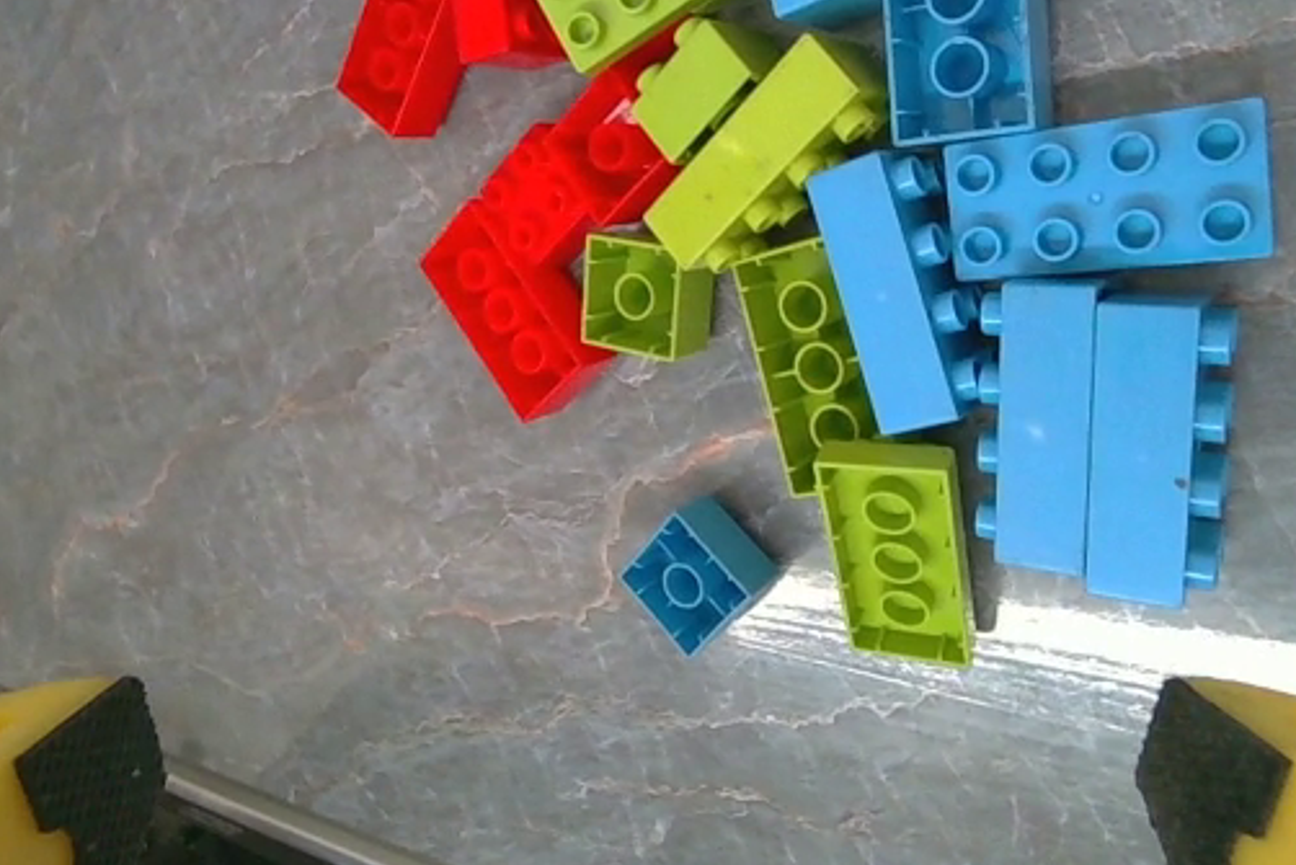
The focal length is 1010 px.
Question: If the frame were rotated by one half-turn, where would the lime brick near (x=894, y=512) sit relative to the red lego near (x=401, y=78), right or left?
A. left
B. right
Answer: A

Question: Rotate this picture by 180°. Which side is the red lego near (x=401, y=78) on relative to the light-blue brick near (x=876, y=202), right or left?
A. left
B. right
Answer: B

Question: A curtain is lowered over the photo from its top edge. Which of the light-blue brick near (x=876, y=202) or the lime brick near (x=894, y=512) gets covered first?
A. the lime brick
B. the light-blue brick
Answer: B

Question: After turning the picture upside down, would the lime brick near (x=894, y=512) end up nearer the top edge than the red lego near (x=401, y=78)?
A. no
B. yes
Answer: B

